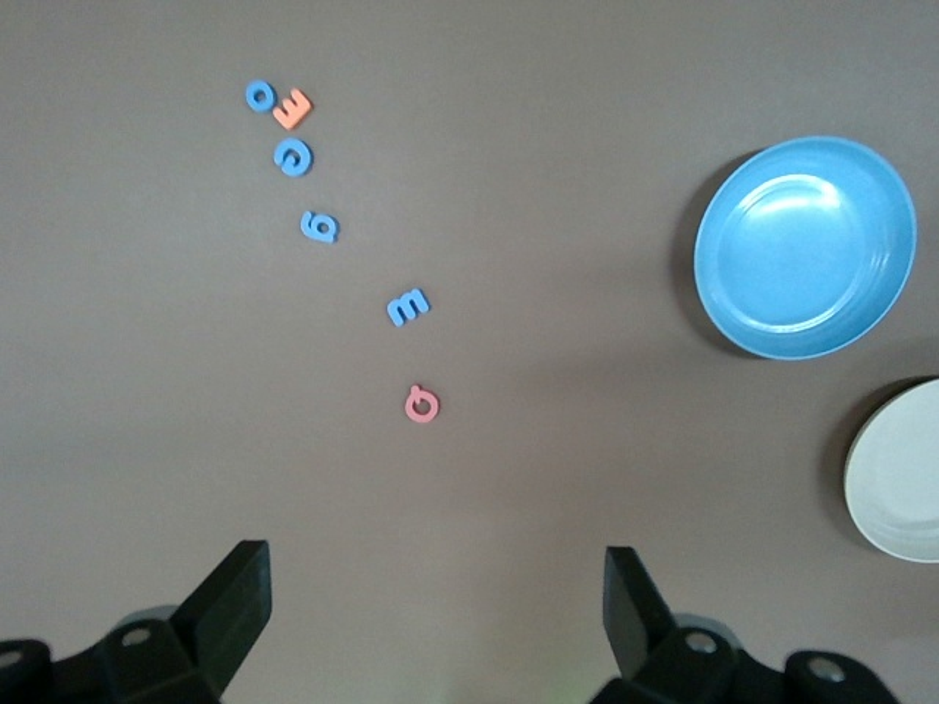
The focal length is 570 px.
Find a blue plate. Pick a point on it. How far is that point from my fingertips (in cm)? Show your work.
Where the fingertips would meet: pixel (438, 573), depth ≈ 16.4 cm
Blue plate: pixel (807, 235), depth ≈ 52.1 cm
Forward = object depth - fingertip depth = 52.1 - 16.4 = 35.7 cm
Right of the fingertips ≈ 31.8 cm
Down from the fingertips ≈ -17.6 cm
Straight-line distance = √(forward² + right² + down²) = √(35.7² + 31.8² + (-17.6)²) = 50.9 cm
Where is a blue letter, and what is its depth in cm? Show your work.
Position in the image: (413, 304)
Opposite edges: (391, 316), (424, 298)
Apparent span = √((424 - 391)² + (316 - 298)²) = 38 px
Real span ≈ 3.7 cm
Distance from the camera = focal length · real span / apparent span = 570 · 3.7 / 38 = 55.5 cm
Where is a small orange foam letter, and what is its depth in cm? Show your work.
Position in the image: (295, 109)
Opposite edges: (280, 123), (305, 96)
Apparent span = √((305 - 280)² + (123 - 96)²) = 37 px
Real span ≈ 3.3 cm
Distance from the camera = focal length · real span / apparent span = 570 · 3.3 / 37 = 50.8 cm
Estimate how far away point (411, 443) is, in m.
0.576
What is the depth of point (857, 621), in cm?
61.6
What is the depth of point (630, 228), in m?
0.528
